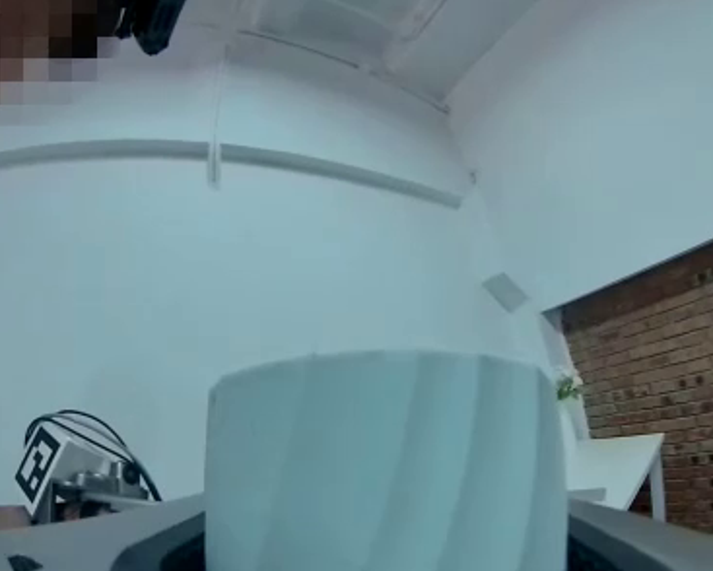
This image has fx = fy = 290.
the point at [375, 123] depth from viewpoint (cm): 142
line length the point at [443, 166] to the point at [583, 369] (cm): 127
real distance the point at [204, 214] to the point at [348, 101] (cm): 97
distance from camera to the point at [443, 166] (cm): 153
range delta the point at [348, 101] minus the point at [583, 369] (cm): 28
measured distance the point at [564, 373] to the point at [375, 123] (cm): 143
